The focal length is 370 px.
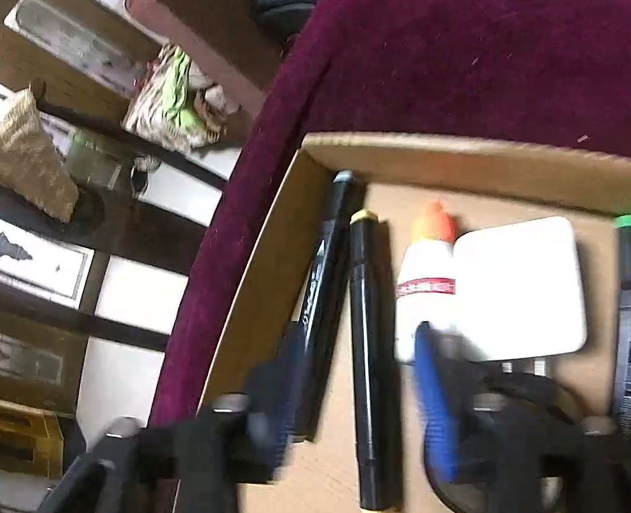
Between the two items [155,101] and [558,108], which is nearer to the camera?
[558,108]

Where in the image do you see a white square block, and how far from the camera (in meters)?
[520,289], 0.113 meters

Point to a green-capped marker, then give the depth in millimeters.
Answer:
(629, 309), 94 millimeters

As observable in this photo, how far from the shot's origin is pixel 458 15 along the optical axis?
0.654 feet

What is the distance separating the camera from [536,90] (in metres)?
0.153

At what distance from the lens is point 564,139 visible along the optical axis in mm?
139

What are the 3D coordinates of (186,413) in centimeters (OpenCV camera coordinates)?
(-9.6, 11.4, 24.3)

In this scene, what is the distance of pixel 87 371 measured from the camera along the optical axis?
98.01 inches

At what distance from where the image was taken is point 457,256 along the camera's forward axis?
0.133 meters

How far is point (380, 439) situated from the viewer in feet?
0.465

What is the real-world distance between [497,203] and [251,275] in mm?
125

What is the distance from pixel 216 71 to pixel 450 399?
4.445 feet

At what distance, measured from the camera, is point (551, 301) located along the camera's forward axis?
4.14 inches

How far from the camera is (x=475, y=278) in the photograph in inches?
4.92

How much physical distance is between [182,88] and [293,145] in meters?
1.341

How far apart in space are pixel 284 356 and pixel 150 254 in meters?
0.560

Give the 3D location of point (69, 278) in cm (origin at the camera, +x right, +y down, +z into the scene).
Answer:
(-200.9, 20.8, 253.3)

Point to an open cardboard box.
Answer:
(513, 163)

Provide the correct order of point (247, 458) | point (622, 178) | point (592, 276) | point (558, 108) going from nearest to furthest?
point (247, 458) → point (622, 178) → point (592, 276) → point (558, 108)

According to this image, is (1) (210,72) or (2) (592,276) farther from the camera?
(1) (210,72)

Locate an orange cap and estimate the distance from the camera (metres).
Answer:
(434,224), 0.147 metres
